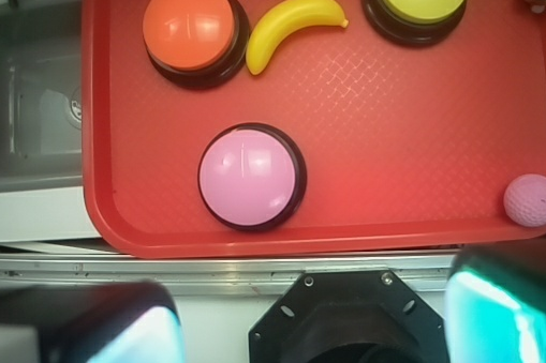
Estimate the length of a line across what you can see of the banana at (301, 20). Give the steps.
Actual size ≈ 8.1 cm
Opposite edges: (246, 51), (336, 2)
Size in pixels = √((336 - 246)² + (51 - 2)²) = 102 px
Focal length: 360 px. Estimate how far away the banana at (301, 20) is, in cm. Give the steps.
Depth = focal length · actual size / size in pixels = 360 · 8.1 / 102 = 28.6 cm
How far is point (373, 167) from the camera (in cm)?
28.8
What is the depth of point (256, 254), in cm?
27.5
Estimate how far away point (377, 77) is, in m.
0.291
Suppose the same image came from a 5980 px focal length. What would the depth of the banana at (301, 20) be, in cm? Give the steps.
Depth = focal length · actual size / size in pixels = 5980 · 8.1 / 102 = 474.9 cm
